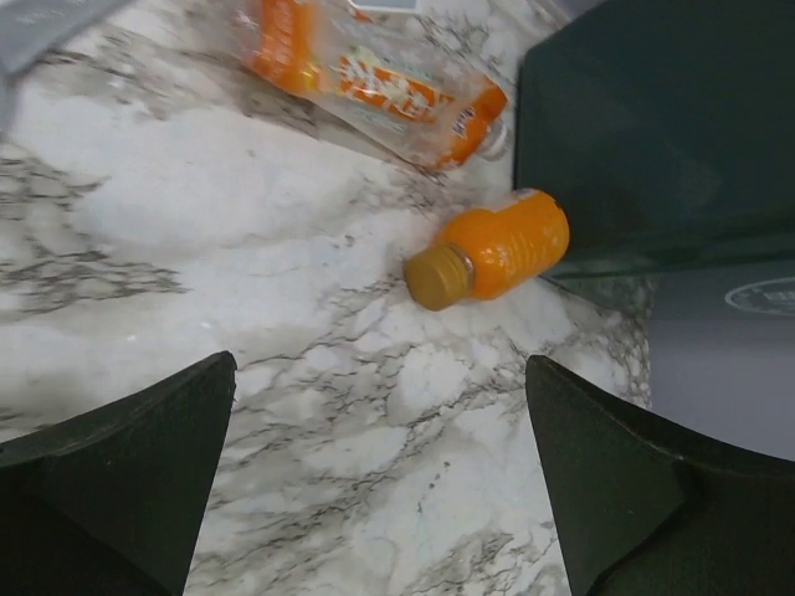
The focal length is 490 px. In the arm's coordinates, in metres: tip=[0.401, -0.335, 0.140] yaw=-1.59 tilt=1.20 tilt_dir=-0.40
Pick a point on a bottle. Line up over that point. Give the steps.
Bottle: pixel (487, 251)
Spot straight below the gripper: (216, 374)
Gap right in the image ≈ 0.147 m
Gap up in the image ≈ 0.078 m
Image right, in the arm's axes = (cos(yaw), sin(yaw)) = (cos(-1.59), sin(-1.59)) = (-0.019, -1.000)
Image up, in the arm's axes = (-sin(yaw), cos(yaw)) = (1.000, -0.019)
Move = gap right × image right + gap up × image up = 0.147 × (-0.019, -1.000) + 0.078 × (1.000, -0.019) = (0.075, -0.148) m
Goal = tip + move = (0.401, -0.335) + (0.075, -0.148) = (0.476, -0.483) m
Distance to move = √(0.075² + (-0.148)²) = 0.166 m
Lined up to begin with (within 0.02 m)? 0.166 ≥ 0.02, so no
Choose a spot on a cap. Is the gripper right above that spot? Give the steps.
Cap: pixel (437, 273)
Spot straight below the gripper: (216, 374)
Gap right in the image ≈ 0.118 m
Gap up in the image ≈ 0.062 m
Image right, in the arm's axes = (cos(yaw), sin(yaw)) = (cos(-1.59), sin(-1.59)) = (-0.019, -1.000)
Image up, in the arm's axes = (-sin(yaw), cos(yaw)) = (1.000, -0.019)
Move = gap right × image right + gap up × image up = 0.118 × (-0.019, -1.000) + 0.062 × (1.000, -0.019) = (0.060, -0.119) m
Goal = tip + move = (0.401, -0.335) + (0.060, -0.119) = (0.461, -0.454) m
Distance to move = √(0.060² + (-0.119)²) = 0.133 m
Lined up (within 0.02 m)? 0.133 ≥ 0.02, so no
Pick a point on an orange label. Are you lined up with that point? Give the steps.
Orange label: pixel (368, 83)
Spot straight below the gripper: (216, 374)
Gap right in the image ≈ 0.048 m
Gap up in the image ≈ 0.150 m
Image right, in the arm's axes = (cos(yaw), sin(yaw)) = (cos(-1.59), sin(-1.59)) = (-0.019, -1.000)
Image up, in the arm's axes = (-sin(yaw), cos(yaw)) = (1.000, -0.019)
Move = gap right × image right + gap up × image up = 0.048 × (-0.019, -1.000) + 0.150 × (1.000, -0.019) = (0.149, -0.051) m
Goal = tip + move = (0.401, -0.335) + (0.149, -0.051) = (0.550, -0.386) m
Distance to move = √(0.149² + (-0.051)²) = 0.157 m
Lined up (within 0.02 m)? 0.157 ≥ 0.02, so no
